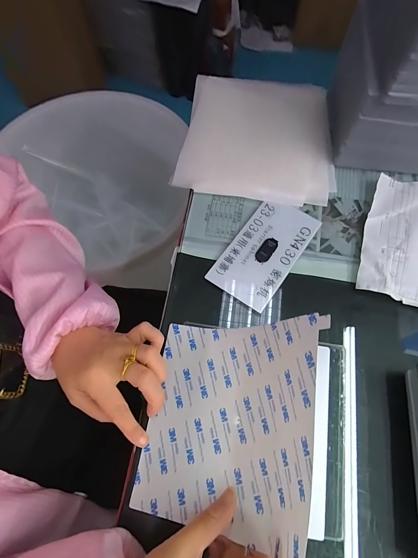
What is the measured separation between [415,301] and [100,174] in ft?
2.91

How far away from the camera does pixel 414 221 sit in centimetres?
36.3

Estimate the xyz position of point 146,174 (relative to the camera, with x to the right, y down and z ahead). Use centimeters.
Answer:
(-18.1, -29.4, 87.4)

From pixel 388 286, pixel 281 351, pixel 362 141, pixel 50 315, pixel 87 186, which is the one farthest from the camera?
pixel 87 186

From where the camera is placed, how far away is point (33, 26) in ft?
3.99

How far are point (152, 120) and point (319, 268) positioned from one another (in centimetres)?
64.8

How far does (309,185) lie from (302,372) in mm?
275

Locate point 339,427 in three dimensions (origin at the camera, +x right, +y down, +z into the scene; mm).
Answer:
(133, 152, 252)

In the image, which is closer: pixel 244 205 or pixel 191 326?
pixel 191 326

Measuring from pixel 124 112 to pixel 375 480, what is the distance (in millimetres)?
923

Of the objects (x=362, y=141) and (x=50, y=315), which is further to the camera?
(x=362, y=141)

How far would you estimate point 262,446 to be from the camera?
210mm

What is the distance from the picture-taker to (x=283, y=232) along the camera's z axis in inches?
13.89

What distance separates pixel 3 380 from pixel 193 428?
262mm

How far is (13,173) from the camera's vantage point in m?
0.34

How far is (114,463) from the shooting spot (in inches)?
14.47

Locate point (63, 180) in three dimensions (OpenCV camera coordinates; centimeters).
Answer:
(-39.5, -25.7, 82.1)

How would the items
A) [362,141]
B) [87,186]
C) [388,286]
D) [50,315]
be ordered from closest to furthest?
[50,315]
[388,286]
[362,141]
[87,186]

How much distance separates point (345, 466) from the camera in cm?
23.7

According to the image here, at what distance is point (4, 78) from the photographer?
146.7 centimetres

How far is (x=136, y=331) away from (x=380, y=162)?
0.39m

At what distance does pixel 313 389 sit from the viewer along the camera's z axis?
0.601 feet
